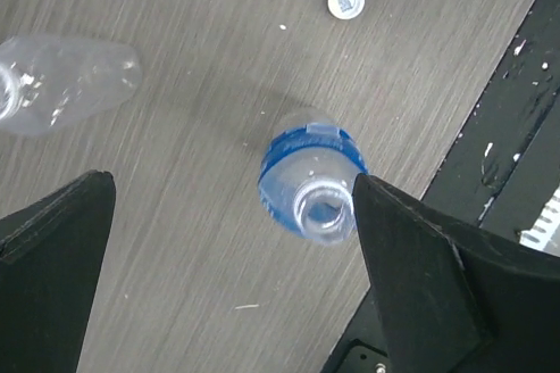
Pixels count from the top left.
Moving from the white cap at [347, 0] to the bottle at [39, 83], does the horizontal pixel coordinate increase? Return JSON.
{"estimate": "no"}

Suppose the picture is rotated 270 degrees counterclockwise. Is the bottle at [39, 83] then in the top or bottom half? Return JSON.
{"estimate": "top"}

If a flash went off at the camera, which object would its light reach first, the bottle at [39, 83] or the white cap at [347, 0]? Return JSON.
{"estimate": "the bottle"}

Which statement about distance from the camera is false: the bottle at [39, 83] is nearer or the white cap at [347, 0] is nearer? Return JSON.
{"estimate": "the white cap is nearer"}

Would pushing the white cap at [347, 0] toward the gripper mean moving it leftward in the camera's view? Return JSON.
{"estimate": "yes"}

